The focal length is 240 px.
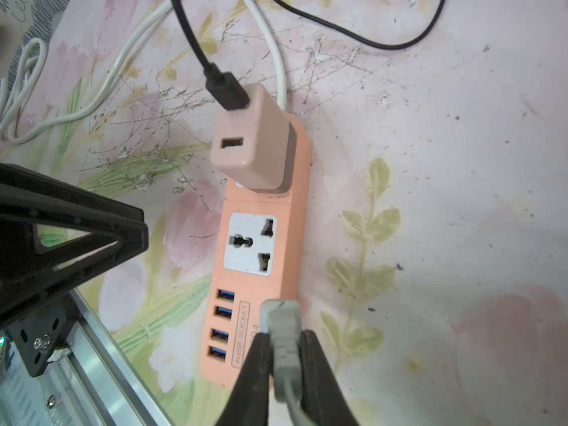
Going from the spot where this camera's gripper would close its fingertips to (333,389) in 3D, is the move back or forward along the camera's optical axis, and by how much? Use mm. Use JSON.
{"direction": "back", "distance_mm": 30}

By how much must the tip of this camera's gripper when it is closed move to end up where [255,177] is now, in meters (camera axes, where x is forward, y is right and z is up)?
(0.022, -0.014, 0.066)

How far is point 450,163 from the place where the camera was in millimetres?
145

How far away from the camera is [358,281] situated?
15.2 cm

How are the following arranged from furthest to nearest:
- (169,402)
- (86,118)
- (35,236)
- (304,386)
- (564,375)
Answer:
1. (86,118)
2. (169,402)
3. (35,236)
4. (564,375)
5. (304,386)

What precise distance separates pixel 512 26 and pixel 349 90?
9.9cm

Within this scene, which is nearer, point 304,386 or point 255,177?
point 304,386

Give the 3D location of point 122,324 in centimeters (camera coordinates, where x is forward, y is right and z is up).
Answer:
(21.7, -14.6, -9.4)

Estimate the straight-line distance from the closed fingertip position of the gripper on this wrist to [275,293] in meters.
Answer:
0.043

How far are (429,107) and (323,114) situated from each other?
7.0cm

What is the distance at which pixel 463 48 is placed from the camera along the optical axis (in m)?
0.152

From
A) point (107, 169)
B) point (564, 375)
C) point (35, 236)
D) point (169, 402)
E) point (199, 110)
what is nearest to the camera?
point (564, 375)

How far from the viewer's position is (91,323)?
23.2cm

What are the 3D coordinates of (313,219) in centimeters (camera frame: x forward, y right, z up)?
(16.9, 2.1, -0.4)

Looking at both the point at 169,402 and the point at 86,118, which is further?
the point at 86,118

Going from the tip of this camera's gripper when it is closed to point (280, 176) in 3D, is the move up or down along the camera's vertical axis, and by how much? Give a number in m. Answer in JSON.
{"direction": "up", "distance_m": 0.068}

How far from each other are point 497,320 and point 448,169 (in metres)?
0.079

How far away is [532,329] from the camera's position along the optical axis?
0.120 m

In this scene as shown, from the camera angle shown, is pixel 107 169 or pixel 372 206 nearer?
pixel 372 206

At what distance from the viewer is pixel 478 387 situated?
12.3 cm

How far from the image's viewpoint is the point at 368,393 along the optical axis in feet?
0.459

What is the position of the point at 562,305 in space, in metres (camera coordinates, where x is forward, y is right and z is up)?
(0.117, 0.135, -0.041)

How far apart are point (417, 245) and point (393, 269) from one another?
2.0 cm

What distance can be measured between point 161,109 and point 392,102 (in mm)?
223

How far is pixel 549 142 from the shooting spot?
0.129 meters

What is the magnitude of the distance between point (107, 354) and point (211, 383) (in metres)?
0.115

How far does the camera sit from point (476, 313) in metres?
0.128
